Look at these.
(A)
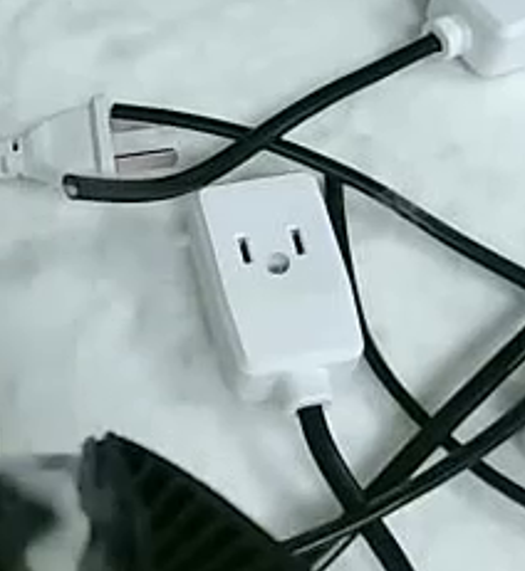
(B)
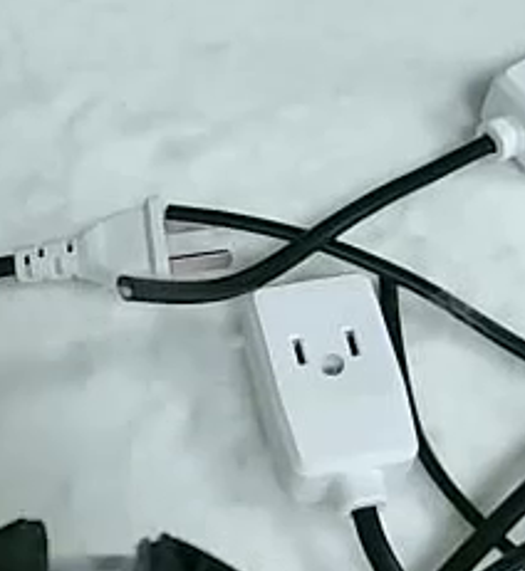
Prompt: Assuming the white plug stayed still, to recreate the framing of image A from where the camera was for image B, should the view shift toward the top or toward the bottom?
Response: toward the bottom

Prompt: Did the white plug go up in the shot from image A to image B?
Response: no

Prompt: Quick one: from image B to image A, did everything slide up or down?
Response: up

